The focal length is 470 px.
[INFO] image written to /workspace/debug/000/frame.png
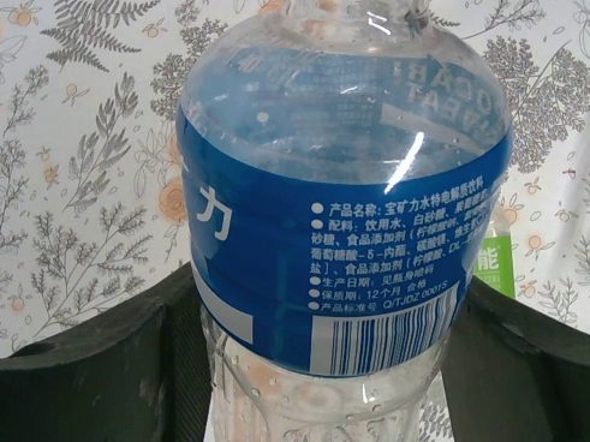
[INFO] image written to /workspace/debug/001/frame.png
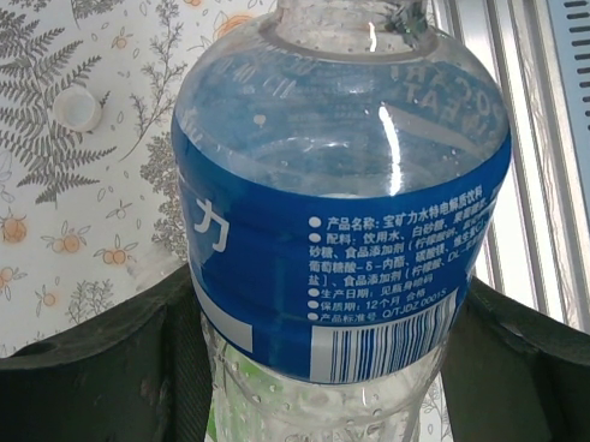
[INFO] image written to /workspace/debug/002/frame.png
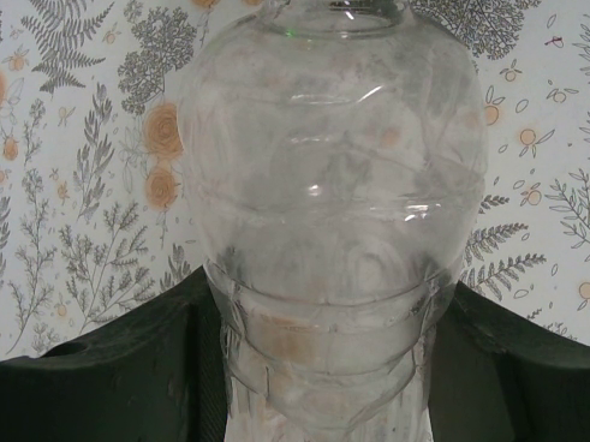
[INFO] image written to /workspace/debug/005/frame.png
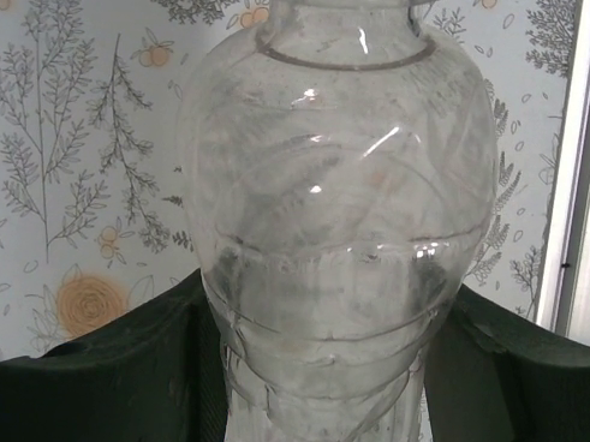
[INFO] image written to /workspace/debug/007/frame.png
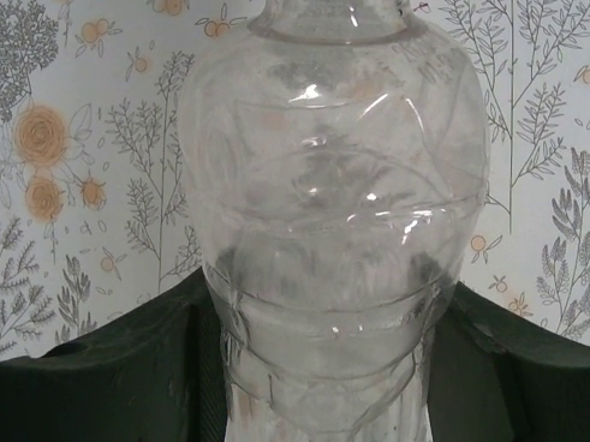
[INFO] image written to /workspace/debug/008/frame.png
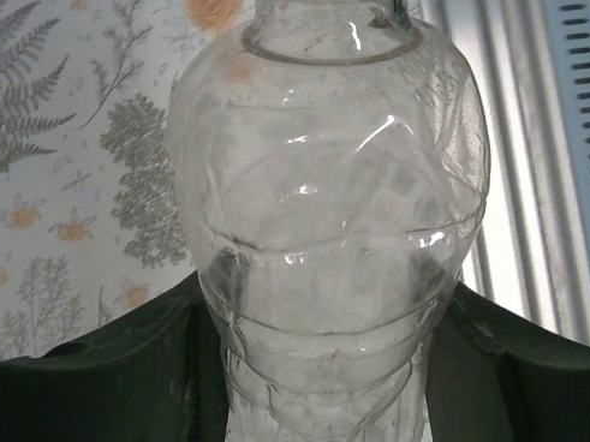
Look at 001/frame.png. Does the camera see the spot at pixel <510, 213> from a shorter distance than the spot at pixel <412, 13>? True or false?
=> False
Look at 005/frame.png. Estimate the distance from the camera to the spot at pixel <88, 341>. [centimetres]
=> About 8.3cm
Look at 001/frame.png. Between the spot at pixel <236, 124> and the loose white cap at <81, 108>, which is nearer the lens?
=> The spot at pixel <236, 124>
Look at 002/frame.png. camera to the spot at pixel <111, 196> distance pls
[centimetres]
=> About 37.1cm
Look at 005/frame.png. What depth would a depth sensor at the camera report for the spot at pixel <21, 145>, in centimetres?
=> About 27.7cm
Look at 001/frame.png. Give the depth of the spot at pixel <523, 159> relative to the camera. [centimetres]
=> About 33.9cm
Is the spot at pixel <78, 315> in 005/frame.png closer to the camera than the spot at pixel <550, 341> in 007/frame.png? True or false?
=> False
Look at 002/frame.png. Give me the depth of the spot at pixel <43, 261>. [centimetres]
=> About 40.2cm
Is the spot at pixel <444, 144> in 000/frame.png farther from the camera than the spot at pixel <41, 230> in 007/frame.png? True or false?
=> False
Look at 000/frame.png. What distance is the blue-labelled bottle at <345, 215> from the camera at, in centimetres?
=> About 6.6cm
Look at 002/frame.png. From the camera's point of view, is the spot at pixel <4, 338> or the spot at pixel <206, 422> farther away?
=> The spot at pixel <4, 338>
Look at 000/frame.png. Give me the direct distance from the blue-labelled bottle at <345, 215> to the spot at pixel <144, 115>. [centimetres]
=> About 31.1cm
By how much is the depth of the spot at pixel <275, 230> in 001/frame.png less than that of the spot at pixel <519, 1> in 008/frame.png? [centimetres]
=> 25.6cm
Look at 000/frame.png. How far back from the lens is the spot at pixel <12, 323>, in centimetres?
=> About 35.4cm
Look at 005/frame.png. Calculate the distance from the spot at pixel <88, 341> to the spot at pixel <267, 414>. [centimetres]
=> About 4.1cm
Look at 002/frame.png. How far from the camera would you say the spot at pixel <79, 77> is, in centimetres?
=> About 38.0cm
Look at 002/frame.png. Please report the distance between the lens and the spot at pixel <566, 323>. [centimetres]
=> About 24.9cm
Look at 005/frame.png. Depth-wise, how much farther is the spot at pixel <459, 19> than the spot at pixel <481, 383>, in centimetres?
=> About 15.9cm
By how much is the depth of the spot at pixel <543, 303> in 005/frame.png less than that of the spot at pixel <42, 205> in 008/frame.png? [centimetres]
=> 7.8cm
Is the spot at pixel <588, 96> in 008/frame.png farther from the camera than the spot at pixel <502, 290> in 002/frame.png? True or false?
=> True
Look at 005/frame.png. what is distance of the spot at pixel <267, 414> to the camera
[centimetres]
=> About 10.2cm
